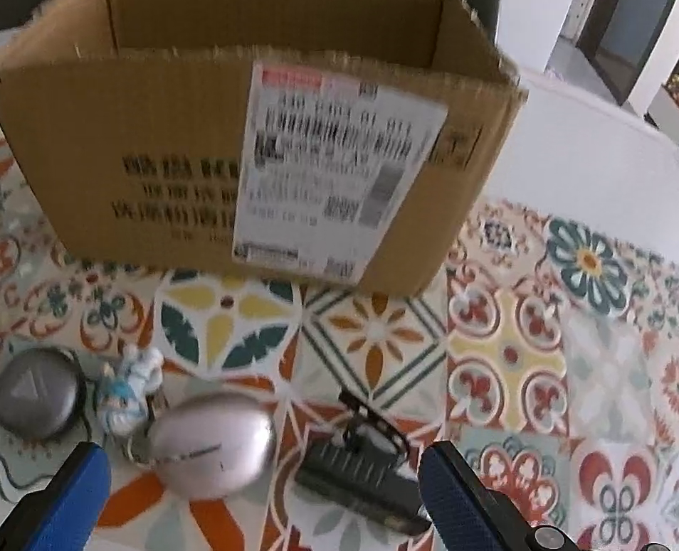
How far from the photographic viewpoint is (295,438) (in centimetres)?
22.2

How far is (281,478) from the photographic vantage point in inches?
8.21

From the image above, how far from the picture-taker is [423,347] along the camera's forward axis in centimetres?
26.5

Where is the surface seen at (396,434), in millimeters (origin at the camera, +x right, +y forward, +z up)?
(32, 219, -82)

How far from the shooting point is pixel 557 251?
0.34m

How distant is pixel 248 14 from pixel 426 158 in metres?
0.18

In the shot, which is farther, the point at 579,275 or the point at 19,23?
the point at 19,23

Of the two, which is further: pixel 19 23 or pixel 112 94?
pixel 19 23

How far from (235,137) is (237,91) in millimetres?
24

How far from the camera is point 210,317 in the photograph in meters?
0.25

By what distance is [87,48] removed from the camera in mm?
230

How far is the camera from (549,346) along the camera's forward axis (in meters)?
0.28

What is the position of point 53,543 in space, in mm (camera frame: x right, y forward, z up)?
(-56, 62, -53)

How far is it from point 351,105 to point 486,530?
5.79 inches

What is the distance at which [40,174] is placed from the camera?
19.1 cm

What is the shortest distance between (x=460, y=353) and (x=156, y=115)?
0.711 ft

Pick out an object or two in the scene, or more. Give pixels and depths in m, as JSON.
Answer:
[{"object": "tiled mat", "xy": [579, 351], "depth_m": 0.284}, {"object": "black clip-like gadget", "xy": [361, 475], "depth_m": 0.190}, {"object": "small white-and-blue figurine", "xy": [132, 390], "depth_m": 0.198}, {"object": "silver egg-shaped case", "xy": [213, 452], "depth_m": 0.183}]

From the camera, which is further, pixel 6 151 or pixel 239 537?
pixel 6 151
